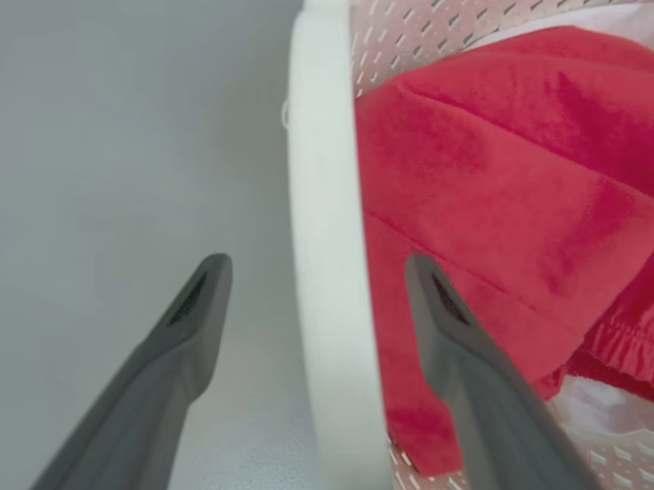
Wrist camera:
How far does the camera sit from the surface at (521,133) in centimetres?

About 14.2 cm from the camera.

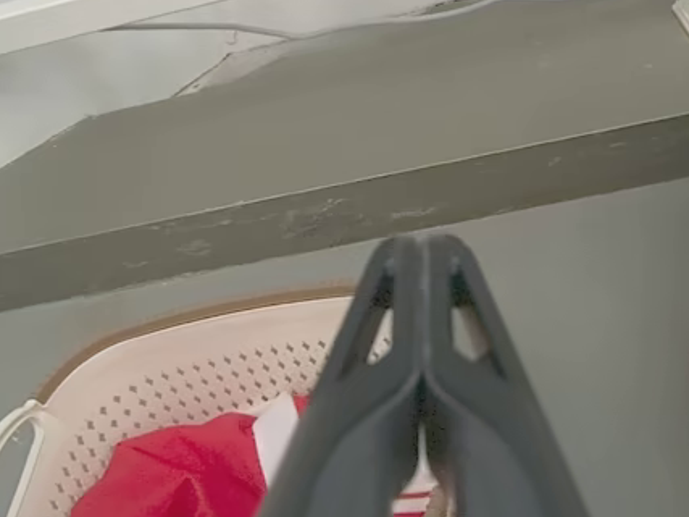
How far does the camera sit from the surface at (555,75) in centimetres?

About 78.8 cm from the camera.

